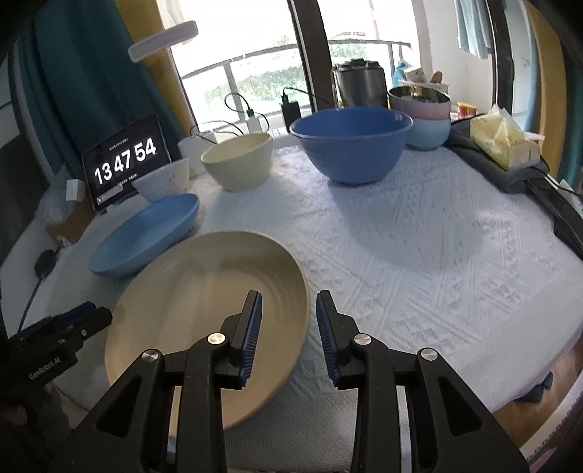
Measured in 3D, the distance from the spot at pixel (320, 53) to the spot at pixel (263, 50) is 1.506m.
From the spot at pixel (152, 290) to the spot at pixel (160, 309) it is 0.023m.
Measured from the camera, the spot at pixel (263, 50) is 1.406m away.
